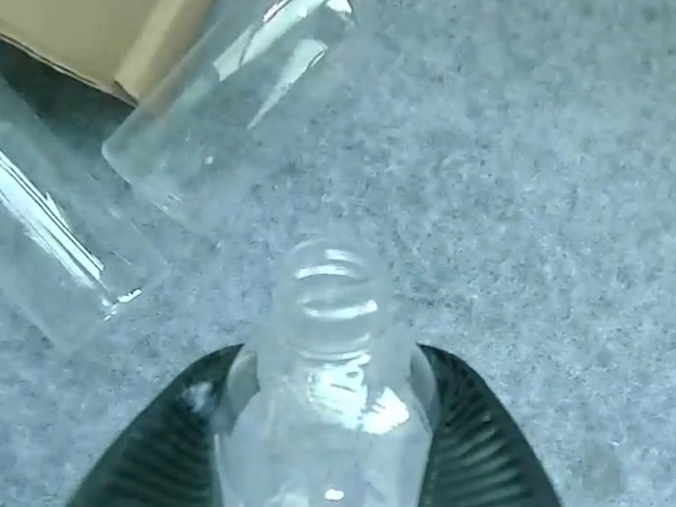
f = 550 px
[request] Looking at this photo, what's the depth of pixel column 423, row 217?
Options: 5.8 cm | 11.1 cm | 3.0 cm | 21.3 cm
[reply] 21.3 cm
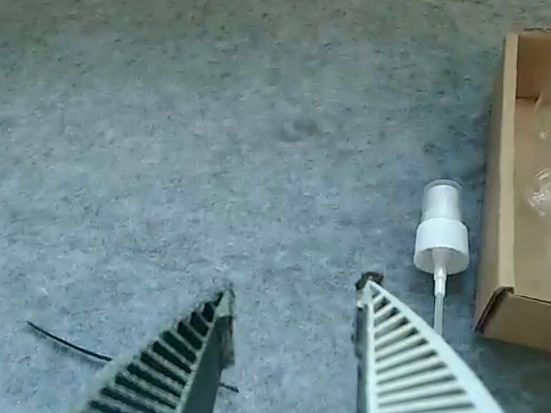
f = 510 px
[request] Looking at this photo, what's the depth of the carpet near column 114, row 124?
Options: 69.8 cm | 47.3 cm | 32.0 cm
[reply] 32.0 cm
